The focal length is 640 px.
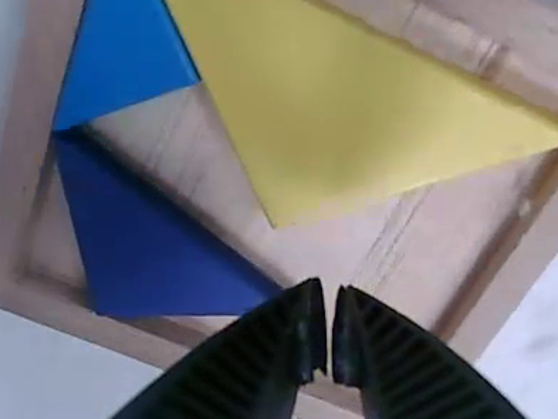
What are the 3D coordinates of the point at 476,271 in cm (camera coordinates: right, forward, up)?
(4.9, 15.5, -1.6)

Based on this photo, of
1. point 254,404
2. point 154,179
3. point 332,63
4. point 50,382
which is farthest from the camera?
point 50,382

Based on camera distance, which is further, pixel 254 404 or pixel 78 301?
pixel 78 301

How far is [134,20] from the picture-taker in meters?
0.138

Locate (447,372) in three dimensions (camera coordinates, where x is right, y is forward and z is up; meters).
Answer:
(0.027, 0.101, -0.026)

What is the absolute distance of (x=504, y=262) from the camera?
0.486 feet

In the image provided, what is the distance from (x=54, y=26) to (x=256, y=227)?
6.1 cm

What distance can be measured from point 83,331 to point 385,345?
0.096 m

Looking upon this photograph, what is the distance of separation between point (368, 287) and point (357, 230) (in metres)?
0.017

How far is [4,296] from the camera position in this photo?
0.175 m

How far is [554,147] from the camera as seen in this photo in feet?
0.429

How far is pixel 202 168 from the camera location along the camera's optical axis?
15.4 centimetres

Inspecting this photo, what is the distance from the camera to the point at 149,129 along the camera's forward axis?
0.500 feet

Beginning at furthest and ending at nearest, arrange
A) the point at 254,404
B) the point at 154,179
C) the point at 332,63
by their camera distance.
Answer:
1. the point at 154,179
2. the point at 332,63
3. the point at 254,404

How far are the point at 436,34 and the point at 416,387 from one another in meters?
0.072

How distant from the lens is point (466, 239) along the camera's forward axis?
5.97 inches

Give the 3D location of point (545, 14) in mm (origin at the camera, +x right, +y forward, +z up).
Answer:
(52, 122, 38)

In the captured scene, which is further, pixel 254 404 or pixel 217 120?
pixel 217 120

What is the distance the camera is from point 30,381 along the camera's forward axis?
0.192m

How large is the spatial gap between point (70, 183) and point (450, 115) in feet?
0.291

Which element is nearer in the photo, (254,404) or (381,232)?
(254,404)

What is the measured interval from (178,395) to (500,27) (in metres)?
0.091

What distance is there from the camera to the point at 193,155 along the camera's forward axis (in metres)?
0.153
